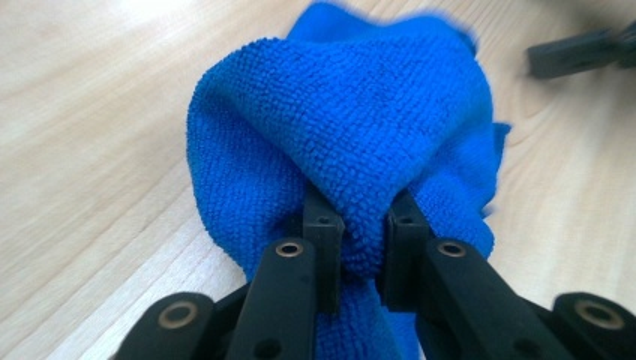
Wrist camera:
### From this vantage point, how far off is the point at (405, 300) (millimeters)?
78

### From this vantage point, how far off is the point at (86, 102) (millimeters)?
158

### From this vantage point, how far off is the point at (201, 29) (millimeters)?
188

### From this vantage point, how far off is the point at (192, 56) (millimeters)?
179

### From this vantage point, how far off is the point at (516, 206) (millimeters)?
175

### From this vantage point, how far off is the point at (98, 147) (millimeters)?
150

